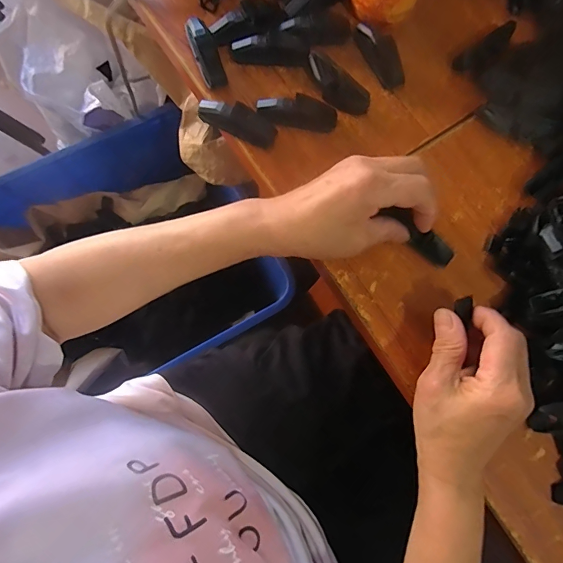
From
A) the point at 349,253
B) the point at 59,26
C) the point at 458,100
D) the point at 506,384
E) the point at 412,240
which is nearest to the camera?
the point at 506,384

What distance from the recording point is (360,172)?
290 millimetres

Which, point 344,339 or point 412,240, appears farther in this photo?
point 344,339

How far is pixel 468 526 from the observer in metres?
0.28

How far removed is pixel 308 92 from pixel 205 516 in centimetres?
36.7

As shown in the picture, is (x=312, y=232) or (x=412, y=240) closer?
(x=312, y=232)

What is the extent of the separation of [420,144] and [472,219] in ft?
0.28

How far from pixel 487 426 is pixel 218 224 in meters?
0.24

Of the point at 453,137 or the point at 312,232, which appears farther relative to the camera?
the point at 453,137

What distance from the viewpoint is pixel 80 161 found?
717 millimetres

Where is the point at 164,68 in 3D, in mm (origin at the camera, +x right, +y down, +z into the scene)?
(-186, -340, 636)

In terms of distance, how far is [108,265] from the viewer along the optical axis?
311 mm

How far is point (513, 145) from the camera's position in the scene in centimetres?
38.5

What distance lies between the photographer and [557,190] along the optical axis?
14.37 inches

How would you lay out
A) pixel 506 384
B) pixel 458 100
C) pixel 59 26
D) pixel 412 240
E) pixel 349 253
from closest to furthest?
1. pixel 506 384
2. pixel 349 253
3. pixel 412 240
4. pixel 458 100
5. pixel 59 26

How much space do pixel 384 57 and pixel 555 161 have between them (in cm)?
18.9

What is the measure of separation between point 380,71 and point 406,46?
4.6 centimetres

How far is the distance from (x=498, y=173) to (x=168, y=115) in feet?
1.83

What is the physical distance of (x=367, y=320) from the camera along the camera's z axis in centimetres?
34.5

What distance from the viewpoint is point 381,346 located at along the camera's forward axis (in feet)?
1.12

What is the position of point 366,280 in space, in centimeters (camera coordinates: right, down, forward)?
(7.5, -0.1, 35.1)

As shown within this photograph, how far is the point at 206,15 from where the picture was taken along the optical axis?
1.306 ft

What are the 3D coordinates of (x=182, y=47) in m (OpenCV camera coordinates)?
(-0.098, -0.231, 0.393)
